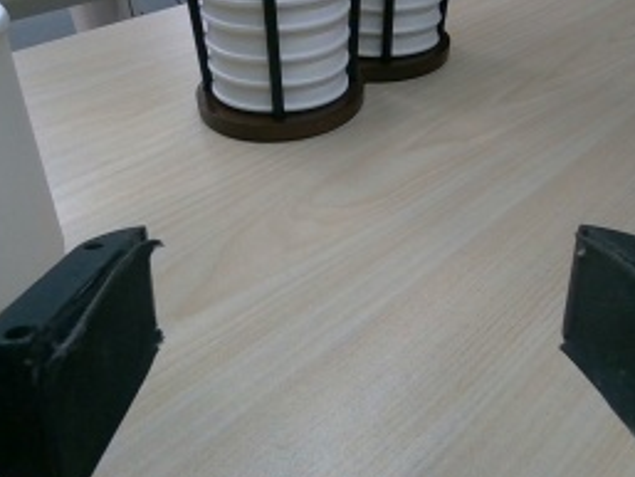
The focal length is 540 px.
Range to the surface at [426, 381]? Maybe 184 millimeters.
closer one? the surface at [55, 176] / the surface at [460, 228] Closer: the surface at [460, 228]
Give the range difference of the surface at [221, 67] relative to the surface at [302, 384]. The gap is 116 millimeters.
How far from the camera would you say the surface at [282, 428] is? About 173 millimeters.
